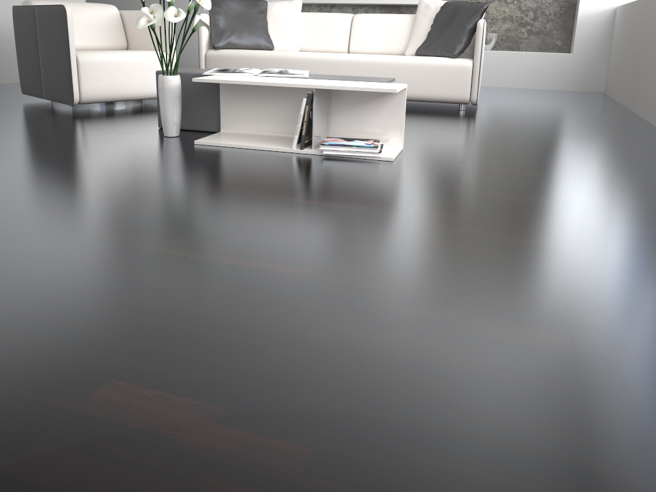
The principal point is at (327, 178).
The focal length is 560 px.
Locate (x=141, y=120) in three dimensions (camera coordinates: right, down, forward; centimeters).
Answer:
(-111, -34, 336)

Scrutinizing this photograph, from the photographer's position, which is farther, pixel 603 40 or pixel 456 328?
pixel 603 40

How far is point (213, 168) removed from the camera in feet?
7.41

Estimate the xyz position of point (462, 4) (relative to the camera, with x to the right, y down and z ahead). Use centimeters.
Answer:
(102, -133, 430)

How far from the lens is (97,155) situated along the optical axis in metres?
2.42

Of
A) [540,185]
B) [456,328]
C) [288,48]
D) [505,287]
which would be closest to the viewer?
[456,328]

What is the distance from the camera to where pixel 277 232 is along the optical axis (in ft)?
5.13

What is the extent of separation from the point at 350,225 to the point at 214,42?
3309 millimetres

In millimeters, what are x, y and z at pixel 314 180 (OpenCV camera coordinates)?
(-52, 10, 2116)

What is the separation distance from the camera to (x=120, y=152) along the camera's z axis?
251 cm

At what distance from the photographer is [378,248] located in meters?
1.47

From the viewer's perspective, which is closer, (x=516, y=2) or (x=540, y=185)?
(x=540, y=185)

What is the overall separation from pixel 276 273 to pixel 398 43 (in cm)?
372

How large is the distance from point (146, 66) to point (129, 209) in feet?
7.72

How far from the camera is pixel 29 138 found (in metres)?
2.75

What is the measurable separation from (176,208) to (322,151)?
37.4 inches

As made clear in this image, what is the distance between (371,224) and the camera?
5.42 ft

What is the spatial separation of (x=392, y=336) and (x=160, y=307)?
464mm

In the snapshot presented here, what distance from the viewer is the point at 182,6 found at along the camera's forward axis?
7.26m

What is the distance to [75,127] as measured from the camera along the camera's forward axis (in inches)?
122

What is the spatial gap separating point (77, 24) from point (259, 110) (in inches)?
77.6

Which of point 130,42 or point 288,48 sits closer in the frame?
point 130,42

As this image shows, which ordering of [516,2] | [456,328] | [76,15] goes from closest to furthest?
1. [456,328]
2. [76,15]
3. [516,2]
